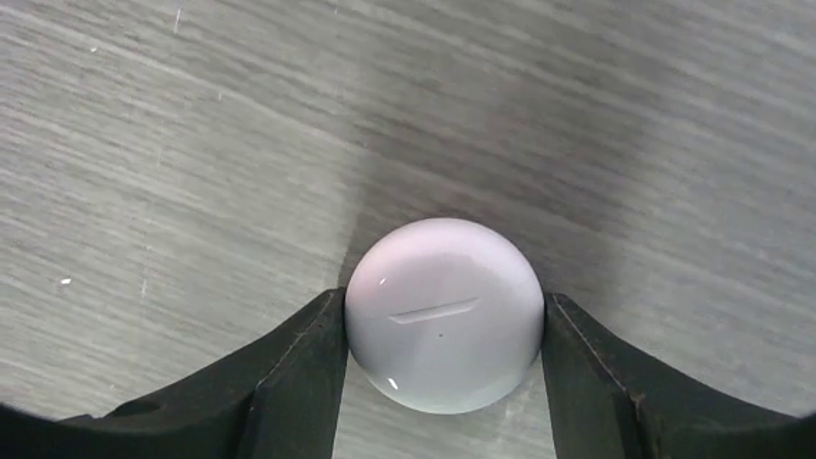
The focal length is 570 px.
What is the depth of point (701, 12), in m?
0.13
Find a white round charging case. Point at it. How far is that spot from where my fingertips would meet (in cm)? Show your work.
Where the fingertips would meet: pixel (444, 303), depth ~ 14.9 cm
White round charging case: pixel (442, 297), depth ~ 12.8 cm
Forward = object depth - fingertip depth = 12.8 - 14.9 = -2.1 cm
Right of the fingertips ~ 0.0 cm
Down from the fingertips ~ -0.4 cm
Distance = sqrt(forward**2 + right**2 + down**2) = sqrt((-2.1)**2 + 0.0**2 + (-0.4)**2) = 2.1 cm
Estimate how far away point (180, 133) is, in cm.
14.5
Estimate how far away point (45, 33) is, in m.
0.14
